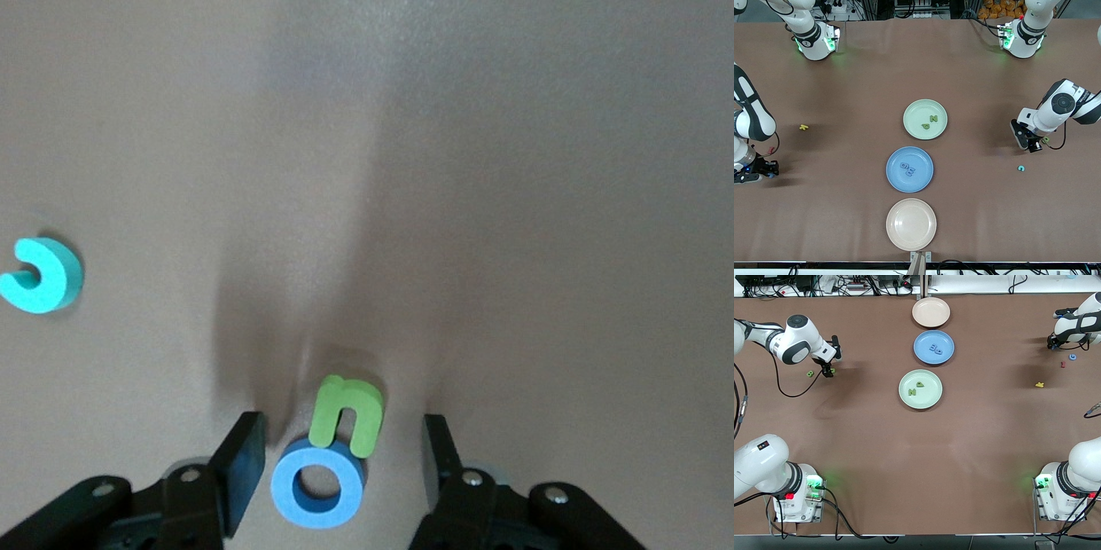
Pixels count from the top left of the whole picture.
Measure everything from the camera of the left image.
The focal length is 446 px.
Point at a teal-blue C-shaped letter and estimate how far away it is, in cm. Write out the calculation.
Location: (45, 273)
Edges: (26, 311), (59, 242)
Apparent size = √((59 - 26)² + (311 - 242)²) = 76 px
True size ≈ 2.6 cm
Distance from the camera = focal length × true size / apparent size = 446 × 2.6 / 76 = 15.3 cm
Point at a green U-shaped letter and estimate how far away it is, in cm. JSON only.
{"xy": [369, 427], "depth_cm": 15.1}
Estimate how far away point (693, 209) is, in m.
0.14
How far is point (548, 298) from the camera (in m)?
0.15
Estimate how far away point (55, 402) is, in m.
0.16
